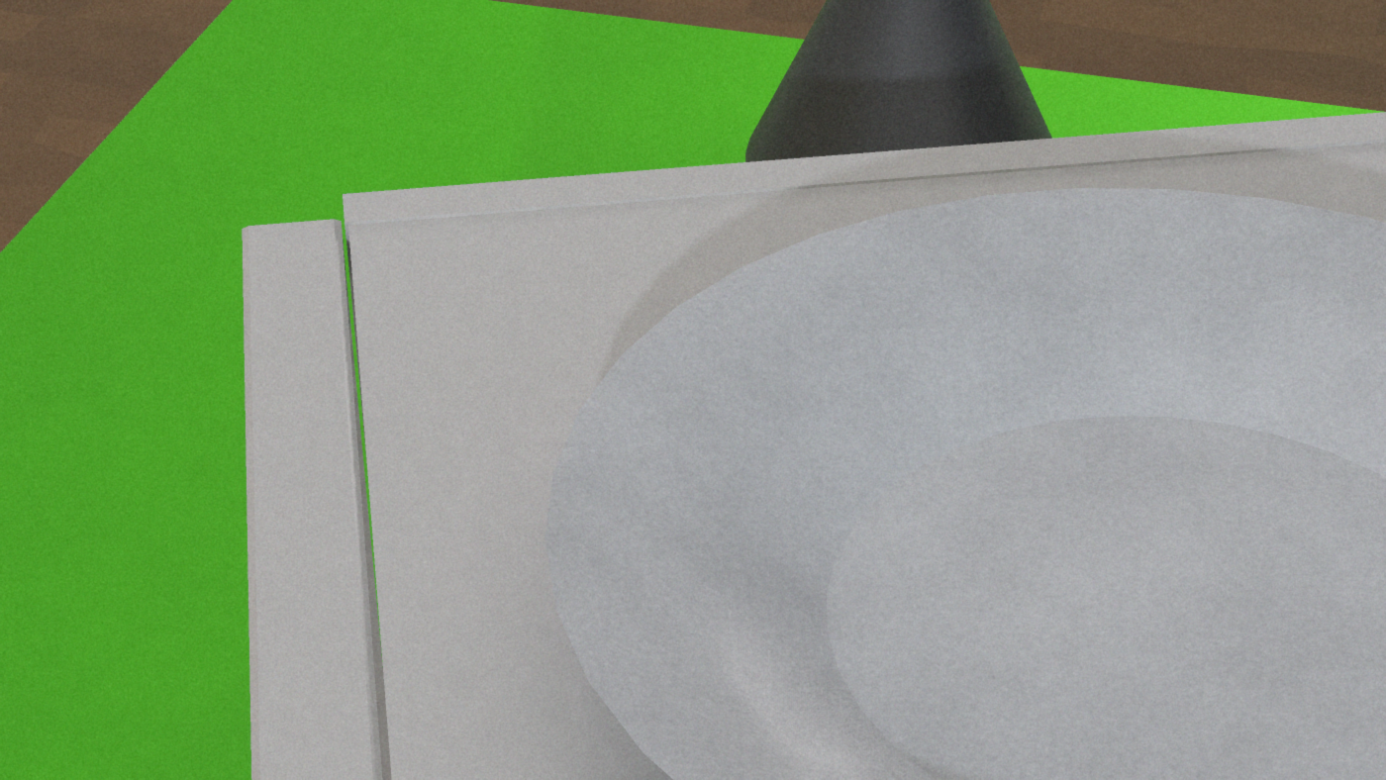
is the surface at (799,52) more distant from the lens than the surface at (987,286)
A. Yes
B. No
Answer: A.
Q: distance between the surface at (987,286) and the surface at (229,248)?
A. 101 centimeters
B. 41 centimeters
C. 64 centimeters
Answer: B.
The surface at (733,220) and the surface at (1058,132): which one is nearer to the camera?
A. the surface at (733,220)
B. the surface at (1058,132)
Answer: A.
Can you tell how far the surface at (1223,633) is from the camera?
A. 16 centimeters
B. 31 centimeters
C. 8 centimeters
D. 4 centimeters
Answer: B.
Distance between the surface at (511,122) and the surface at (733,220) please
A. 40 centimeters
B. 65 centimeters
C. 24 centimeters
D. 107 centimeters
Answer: A.
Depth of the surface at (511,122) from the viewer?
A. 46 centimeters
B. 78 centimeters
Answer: B.
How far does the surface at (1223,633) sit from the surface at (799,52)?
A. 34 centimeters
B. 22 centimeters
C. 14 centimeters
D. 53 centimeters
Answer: B.
